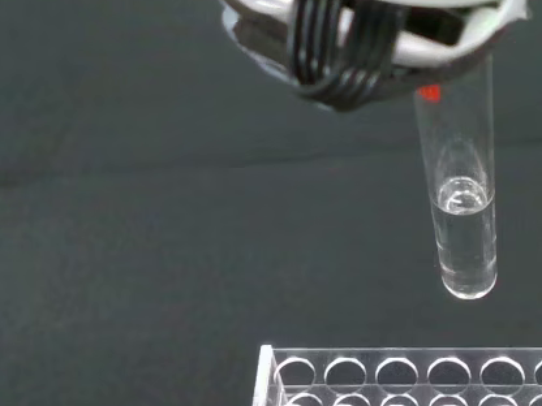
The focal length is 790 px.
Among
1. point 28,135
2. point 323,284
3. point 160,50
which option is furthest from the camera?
point 160,50

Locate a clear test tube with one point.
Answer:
(467, 210)

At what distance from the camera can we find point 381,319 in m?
0.47

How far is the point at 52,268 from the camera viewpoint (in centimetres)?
53.6

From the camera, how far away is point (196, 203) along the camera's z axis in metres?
0.56

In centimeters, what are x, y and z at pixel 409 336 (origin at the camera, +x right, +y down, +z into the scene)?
(8.0, 7.8, 45.4)

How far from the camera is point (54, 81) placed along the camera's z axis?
2.222 ft

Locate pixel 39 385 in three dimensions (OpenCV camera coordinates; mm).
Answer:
(-134, 107, 474)

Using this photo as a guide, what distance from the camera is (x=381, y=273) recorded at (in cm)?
48.8

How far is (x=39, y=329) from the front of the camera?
502mm

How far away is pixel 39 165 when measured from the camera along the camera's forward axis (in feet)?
2.00

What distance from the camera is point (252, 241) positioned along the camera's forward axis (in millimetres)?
523

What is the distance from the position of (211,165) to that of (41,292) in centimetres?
14.5

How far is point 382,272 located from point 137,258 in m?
0.16

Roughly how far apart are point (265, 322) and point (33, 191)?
0.706 ft

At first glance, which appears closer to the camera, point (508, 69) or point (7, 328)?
point (7, 328)

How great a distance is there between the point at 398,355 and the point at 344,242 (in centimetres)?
10.0

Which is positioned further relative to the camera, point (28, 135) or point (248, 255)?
point (28, 135)
